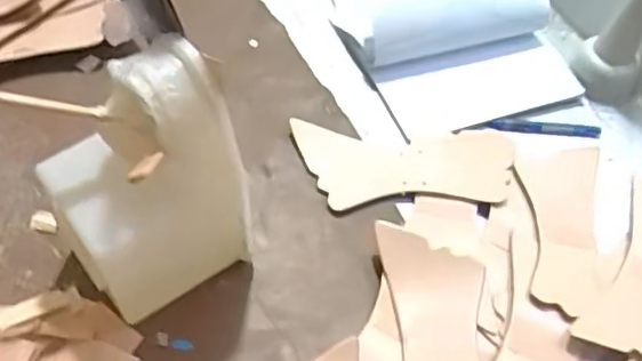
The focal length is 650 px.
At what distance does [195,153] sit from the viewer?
413mm

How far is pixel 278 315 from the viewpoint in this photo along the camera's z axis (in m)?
0.525

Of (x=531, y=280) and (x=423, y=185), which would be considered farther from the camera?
(x=423, y=185)

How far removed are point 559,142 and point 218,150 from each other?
384 mm

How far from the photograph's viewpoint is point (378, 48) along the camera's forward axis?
26.64 inches

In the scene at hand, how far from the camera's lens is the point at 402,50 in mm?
682

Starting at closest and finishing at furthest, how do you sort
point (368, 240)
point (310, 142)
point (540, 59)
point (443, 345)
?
point (443, 345) < point (368, 240) < point (310, 142) < point (540, 59)

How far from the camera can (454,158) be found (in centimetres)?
61.7

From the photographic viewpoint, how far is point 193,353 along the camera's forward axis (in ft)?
1.646

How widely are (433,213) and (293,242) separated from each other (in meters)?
0.132

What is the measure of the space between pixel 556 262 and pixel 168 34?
1.218ft

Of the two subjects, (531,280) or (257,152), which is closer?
(531,280)

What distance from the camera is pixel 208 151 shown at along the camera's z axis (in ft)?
1.358

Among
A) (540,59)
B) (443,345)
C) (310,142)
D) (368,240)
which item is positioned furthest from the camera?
(540,59)

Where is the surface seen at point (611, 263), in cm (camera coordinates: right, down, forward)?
(25.5, 7.3, 56.7)

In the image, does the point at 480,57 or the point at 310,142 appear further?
the point at 480,57

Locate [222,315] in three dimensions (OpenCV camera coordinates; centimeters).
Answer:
(-8.0, 10.9, 52.3)

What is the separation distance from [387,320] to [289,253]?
0.105m

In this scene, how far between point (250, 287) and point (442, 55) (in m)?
0.339

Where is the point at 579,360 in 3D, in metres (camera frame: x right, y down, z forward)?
(0.202, 0.140, 0.505)

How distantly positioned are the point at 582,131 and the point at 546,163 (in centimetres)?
7.0

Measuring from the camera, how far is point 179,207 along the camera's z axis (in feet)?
1.424

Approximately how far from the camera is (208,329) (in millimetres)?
515
